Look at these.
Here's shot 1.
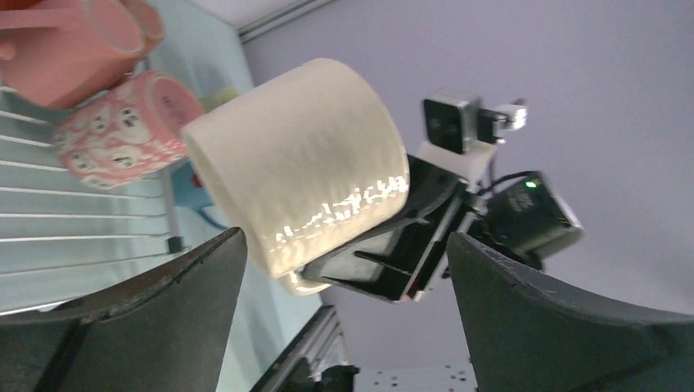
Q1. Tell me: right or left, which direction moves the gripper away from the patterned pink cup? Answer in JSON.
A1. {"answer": "right"}

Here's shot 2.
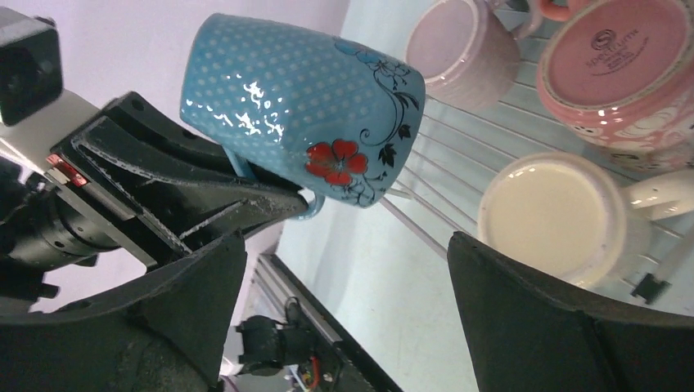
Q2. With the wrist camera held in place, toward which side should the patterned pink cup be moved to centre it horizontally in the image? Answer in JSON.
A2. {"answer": "left"}

